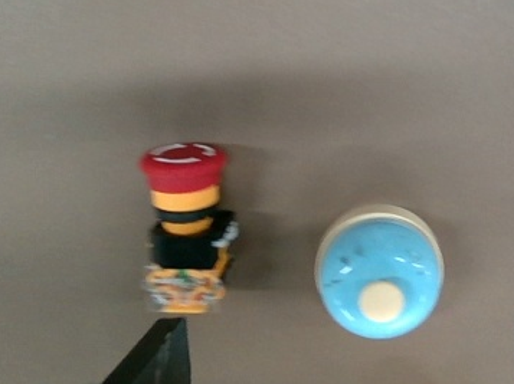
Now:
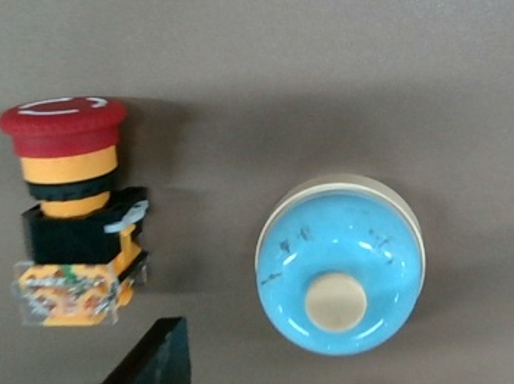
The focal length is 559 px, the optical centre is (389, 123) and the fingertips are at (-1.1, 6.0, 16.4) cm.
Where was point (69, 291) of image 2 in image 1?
[183, 288]
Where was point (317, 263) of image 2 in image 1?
[369, 274]
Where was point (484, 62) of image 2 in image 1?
[490, 124]
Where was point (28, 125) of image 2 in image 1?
[159, 169]
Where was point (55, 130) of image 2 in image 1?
[182, 174]
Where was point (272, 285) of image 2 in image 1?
[334, 287]
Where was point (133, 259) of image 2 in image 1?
[225, 264]
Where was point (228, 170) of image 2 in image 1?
[296, 198]
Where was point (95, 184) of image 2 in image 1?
[203, 212]
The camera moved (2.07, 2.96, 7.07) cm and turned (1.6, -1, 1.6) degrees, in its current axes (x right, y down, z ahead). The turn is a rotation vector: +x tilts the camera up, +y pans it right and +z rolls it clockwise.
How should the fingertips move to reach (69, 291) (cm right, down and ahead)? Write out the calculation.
Same point in image 1: (183, 288)
Lens distortion: small
With the camera's turn undone = (183, 288) rotated by (-1.6, 1, -1.6) degrees = (197, 310)
Parallax in x = 197 − 69 = 128 px
Pixels from centre = 197 − 389 = -192 px
Depth = (focal length × move right − pixels from centre × move ahead) / parallax = (559 × 2.07 − (-192) × 7.07) / 128 = (1157.13 − (-1357.44)) / 128 = 2514.57 / 128 = 19.6 cm
Right of the camera = (x − centre x) × depth / focal length = (69 − 389) × 19.6 / 559 = -11.2 cm
Down from the camera = (y − centre y) × depth / focal length = (291 − 123) × 19.6 / 559 = 5.9 cm
Offset = (right, down, depth) − fingertips = (-11.2, 5.9, 19.6) − (-1.1, 6.0, 16.4) = (-10.1, -0.1, 3.2) cm
Between the fingers? no
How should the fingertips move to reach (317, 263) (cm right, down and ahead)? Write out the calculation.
Same point in image 1: (369, 274)
Lens distortion: small
With the camera's turn undone = (369, 274) rotated by (-1.6, 1, -1.6) degrees = (383, 291)
Parallax in x = 383 − 317 = 66 px
Pixels from centre = 383 − 389 = -6 px
Depth = (focal length × move right − pixels from centre × move ahead) / parallax = (559 × 2.07 − (-6) × 7.07) / 66 = (1157.13 − (-42.42)) / 66 = 1199.55 / 66 = 18.2 cm
Right of the camera = (x − centre x) × depth / focal length = (317 − 389) × 18.2 / 559 = -2.3 cm
Down from the camera = (y − centre y) × depth / focal length = (263 − 123) × 18.2 / 559 = 4.6 cm
Offset = (right, down, depth) − fingertips = (-2.3, 4.6, 18.2) − (-1.1, 6.0, 16.4) = (-1.2, -1.4, 1.8) cm
Between the fingers? no
